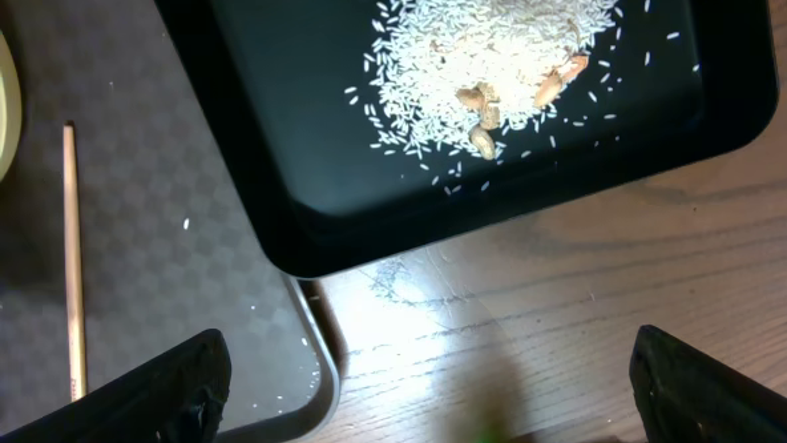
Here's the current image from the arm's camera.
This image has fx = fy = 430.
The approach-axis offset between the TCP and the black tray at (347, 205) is 16.7 cm.
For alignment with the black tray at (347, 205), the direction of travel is left.
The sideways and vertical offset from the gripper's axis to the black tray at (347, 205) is 4.6 cm to the left and 3.6 cm down.
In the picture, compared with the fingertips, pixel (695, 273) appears higher.
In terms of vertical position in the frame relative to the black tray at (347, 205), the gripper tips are further down.
